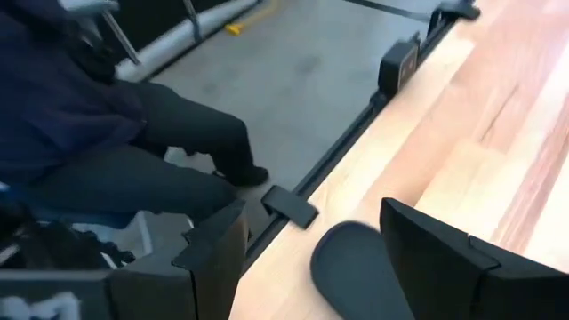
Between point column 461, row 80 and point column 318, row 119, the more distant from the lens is point column 318, row 119.
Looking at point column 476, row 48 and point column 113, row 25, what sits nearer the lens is point column 476, row 48.
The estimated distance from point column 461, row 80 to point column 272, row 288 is 34.1 centimetres.
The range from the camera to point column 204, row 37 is 201.1 centimetres.
